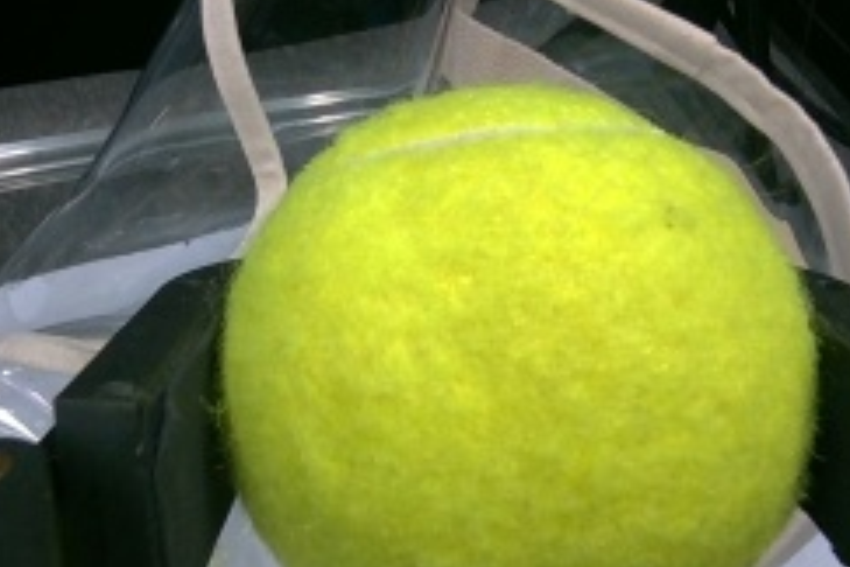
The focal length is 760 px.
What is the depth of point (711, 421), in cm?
6.8
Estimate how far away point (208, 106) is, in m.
0.233
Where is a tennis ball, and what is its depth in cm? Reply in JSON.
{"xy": [515, 341], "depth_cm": 6.6}
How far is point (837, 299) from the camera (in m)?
0.091
